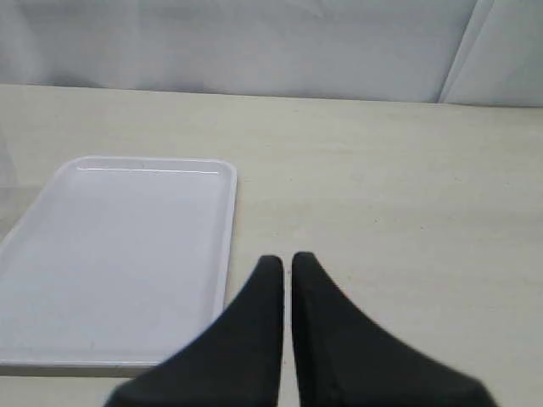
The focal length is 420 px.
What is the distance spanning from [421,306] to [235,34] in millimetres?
482

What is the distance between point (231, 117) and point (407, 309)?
0.39 meters

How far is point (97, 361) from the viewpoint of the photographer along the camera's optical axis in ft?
0.99

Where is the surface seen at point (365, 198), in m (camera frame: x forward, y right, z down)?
(0.477, 0.108, 0.013)

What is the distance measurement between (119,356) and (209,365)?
28.3 cm

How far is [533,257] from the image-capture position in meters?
0.41

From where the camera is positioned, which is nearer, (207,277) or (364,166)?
(207,277)

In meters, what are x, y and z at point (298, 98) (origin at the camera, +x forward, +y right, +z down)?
(0.697, 0.046, -0.148)

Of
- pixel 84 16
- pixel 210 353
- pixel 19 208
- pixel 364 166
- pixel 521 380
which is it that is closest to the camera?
pixel 210 353

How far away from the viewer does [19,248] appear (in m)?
0.39

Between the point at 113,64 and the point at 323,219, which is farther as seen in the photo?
the point at 113,64

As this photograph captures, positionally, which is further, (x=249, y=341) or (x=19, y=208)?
(x=19, y=208)

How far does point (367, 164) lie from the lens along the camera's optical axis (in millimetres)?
541

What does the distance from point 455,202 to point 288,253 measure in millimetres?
214

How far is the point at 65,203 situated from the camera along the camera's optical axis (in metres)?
0.45

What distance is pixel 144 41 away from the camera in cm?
66.1

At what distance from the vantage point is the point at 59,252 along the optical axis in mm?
389

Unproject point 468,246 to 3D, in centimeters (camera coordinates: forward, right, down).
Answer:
(42.2, 19.9, 5.9)

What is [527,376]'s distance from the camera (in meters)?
0.31

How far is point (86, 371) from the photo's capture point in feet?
0.98

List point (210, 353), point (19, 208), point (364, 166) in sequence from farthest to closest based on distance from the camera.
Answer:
point (364, 166), point (19, 208), point (210, 353)

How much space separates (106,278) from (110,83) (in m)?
0.44

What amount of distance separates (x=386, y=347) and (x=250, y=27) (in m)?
0.64
